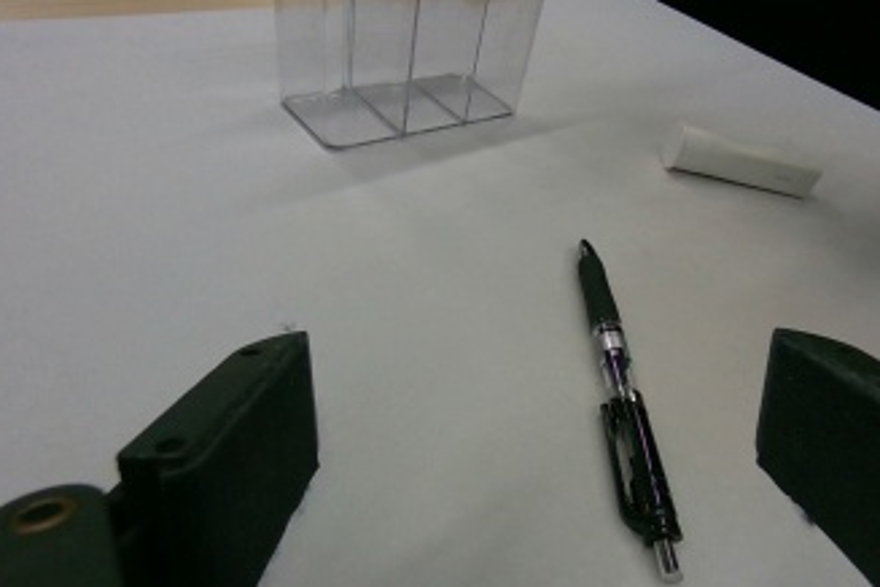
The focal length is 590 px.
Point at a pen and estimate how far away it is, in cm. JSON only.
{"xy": [625, 402], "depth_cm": 19.9}
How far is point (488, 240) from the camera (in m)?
0.26
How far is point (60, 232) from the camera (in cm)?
21.5
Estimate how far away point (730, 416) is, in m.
0.22
